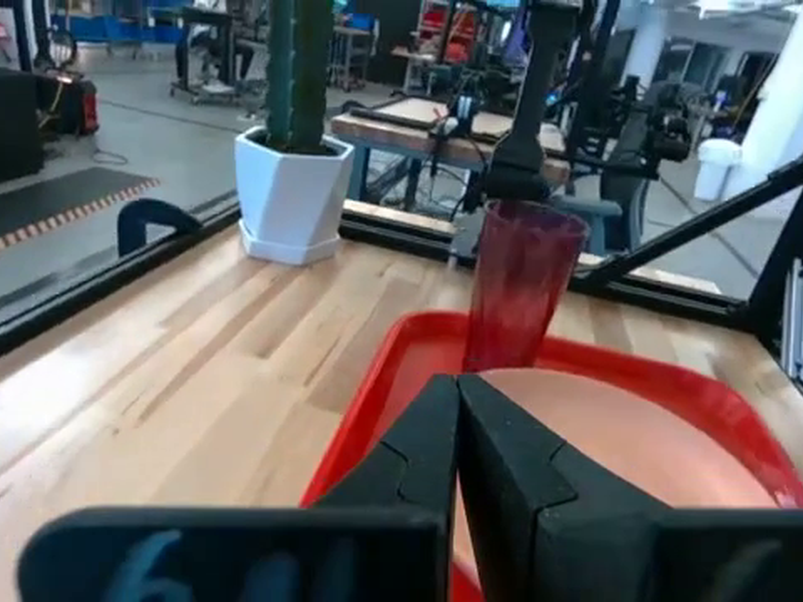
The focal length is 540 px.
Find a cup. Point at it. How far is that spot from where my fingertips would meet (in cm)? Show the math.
Where the fingertips would meet: at (460, 400), depth ≈ 11.0 cm
Cup: at (531, 241), depth ≈ 43.3 cm
Ahead = object depth − fingertip depth = 43.3 − 11.0 = 32.3 cm
Right of the fingertips ≈ 8.6 cm
Down from the fingertips ≈ -7.1 cm
Straight-line distance = √(ahead² + right² + down²) = √(32.3² + 8.6² + (-7.1)²) = 34.2 cm
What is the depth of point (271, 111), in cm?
63.1
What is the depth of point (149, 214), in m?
0.658
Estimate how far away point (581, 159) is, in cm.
184.6
